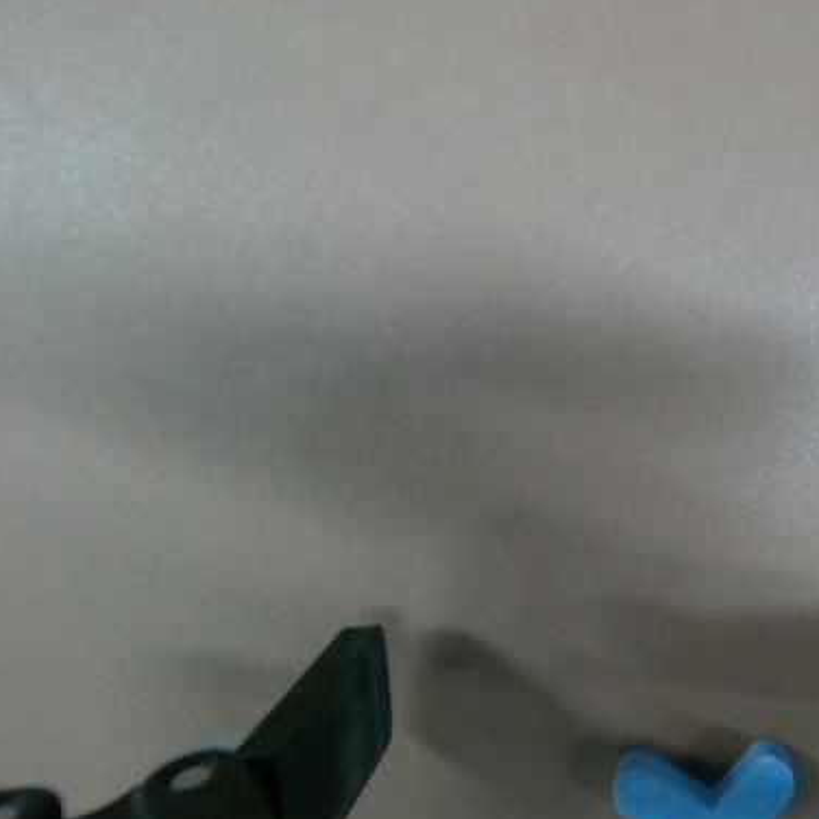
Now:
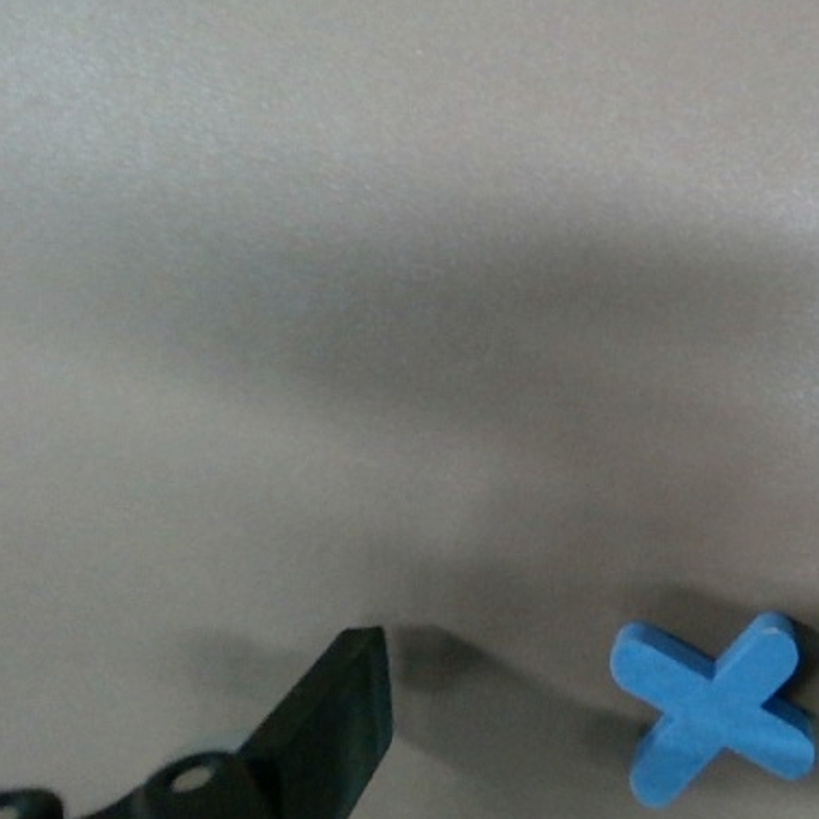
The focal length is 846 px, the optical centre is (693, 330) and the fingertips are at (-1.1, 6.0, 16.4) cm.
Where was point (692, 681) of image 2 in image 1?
[692, 810]
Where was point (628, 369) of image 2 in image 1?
[616, 462]
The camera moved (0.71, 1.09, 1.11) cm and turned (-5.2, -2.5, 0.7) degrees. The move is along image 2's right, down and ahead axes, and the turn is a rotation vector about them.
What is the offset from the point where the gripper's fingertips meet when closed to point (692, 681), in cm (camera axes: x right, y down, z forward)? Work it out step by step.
Match in image 1: (692, 810)
Lens distortion: small
Corrected for the turn = (692, 810) rotated by (5.2, 2.5, -0.7) degrees = (733, 713)
Shift in x = 733 - 692 = 41 px
Pixels from centre = 733 - 693 = 40 px
Depth = (focal length · move right - pixels from centre · move ahead) / shift = (846 · 0.71 - 40 · 1.11) / 41 = (600.66 - 44.4) / 41 = 556.26 / 41 = 13.6 cm
Right of the camera = (x - centre x) · depth / focal length = (692 - 693) · 13.6 / 846 = 0.0 cm
Down from the camera = (y - centre y) · depth / focal length = (681 - 330) · 13.6 / 846 = 5.6 cm
From the fingertips = (right, down, depth) - fingertips = (0.0, 5.6, 13.6) - (-1.1, 6.0, 16.4) = (1.1, -0.4, -2.8) cm
Between the fingers? maybe
